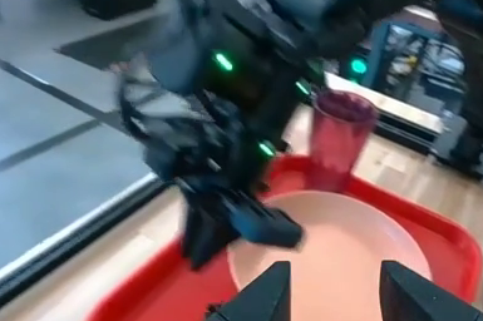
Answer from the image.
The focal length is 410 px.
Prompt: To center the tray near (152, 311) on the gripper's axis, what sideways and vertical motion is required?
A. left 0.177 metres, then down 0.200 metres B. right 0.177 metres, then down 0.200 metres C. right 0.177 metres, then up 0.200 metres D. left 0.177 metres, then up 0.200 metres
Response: A. left 0.177 metres, then down 0.200 metres

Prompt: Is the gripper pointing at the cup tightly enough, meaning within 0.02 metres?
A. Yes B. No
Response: B. No

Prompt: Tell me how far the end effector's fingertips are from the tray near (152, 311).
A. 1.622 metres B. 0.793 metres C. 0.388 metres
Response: C. 0.388 metres

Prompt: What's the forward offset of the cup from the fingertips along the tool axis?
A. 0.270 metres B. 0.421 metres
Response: B. 0.421 metres

